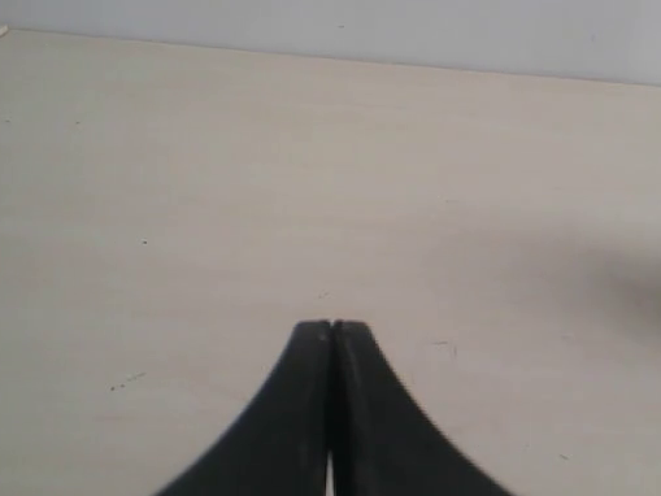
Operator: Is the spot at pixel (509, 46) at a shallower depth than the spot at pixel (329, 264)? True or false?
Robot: False
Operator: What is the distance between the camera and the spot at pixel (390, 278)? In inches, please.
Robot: 16.2 inches
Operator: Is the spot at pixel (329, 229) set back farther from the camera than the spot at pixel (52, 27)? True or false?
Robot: False
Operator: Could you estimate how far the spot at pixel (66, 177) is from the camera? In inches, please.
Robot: 19.0 inches
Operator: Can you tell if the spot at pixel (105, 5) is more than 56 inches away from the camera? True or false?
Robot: False
